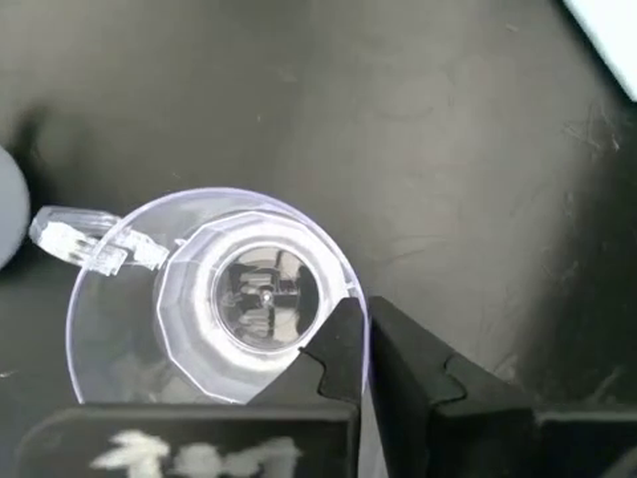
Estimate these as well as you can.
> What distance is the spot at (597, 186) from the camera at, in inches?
About 9.3 in
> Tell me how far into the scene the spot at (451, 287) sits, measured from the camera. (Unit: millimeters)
About 234 mm
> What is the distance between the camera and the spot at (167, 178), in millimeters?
About 242 mm
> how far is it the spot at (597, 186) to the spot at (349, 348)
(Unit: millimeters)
About 226 mm
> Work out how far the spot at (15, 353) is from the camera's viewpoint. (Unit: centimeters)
About 23.7 cm
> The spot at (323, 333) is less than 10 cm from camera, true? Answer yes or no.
Yes
